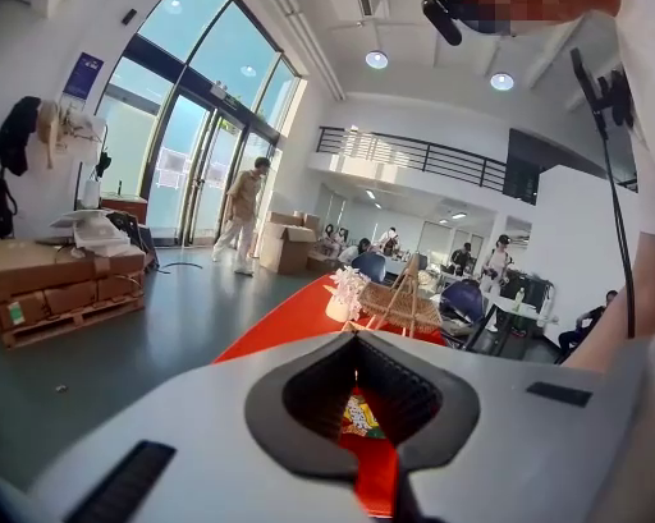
Depth to the point at (438, 111), please. -> 3.59 m.
Tell me the distance from the camera to the point at (289, 248). -> 3.17 m.
farther from camera: the point at (441, 132) or the point at (279, 228)? -> The point at (441, 132).
How far into the scene is the point at (466, 202), counting from the camera? -> 3.71 m.
Please tell me the depth of the point at (404, 79) as seen from the camera. -> 3.49 m.
distance camera the point at (389, 86) -> 3.67 m.
Please estimate how far the point at (404, 79) lies from the point at (289, 248). -> 5.13 m.
Using depth, how far is the point at (389, 86) from the point at (279, 228)? -> 4.64 m.
